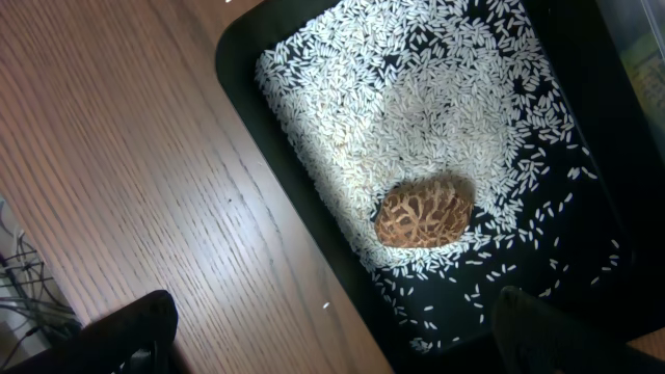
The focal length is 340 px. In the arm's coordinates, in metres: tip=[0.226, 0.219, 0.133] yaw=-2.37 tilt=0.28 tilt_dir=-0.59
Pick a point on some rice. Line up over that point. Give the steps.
Rice: pixel (416, 104)
Going straight down, the gripper lands at: (345, 200)
Offset right in the picture ~ 0.044 m
Offset up in the picture ~ 0.065 m
Picture right, in the arm's axes = (cos(yaw), sin(yaw)) = (cos(-2.37), sin(-2.37)) = (-0.717, -0.697)
Picture up, in the arm's axes = (-sin(yaw), cos(yaw)) = (0.697, -0.717)
Move = offset right * picture right + offset up * picture up = 0.044 * (-0.717, -0.697) + 0.065 * (0.697, -0.717) = (0.014, -0.077) m
New position = tip + move = (0.226, 0.219) + (0.014, -0.077) = (0.240, 0.142) m
Distance to move = sqrt(0.014**2 + (-0.077)**2) = 0.078 m
Lined up already (within 0.02 m)? 0.078 >= 0.02, so no
